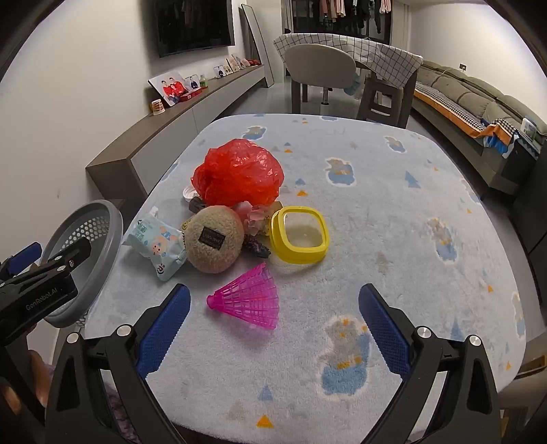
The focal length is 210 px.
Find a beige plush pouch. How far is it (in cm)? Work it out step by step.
Position in the image: (214, 241)
Edge pixels: (213, 206), (213, 273)
Apparent span = 273 - 206 = 67 px
Real span: about 7.2 cm
Depth = focal length * real span / apparent span = 210 * 7.2 / 67 = 22.6 cm
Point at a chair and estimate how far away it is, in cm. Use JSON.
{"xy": [328, 72], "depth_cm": 75.0}
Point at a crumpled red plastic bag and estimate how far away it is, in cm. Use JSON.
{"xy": [239, 174], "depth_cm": 21.4}
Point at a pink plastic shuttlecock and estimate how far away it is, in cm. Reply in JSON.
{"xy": [250, 297], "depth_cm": 20.6}
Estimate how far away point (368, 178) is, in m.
0.34
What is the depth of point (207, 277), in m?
0.23
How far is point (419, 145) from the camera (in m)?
0.44
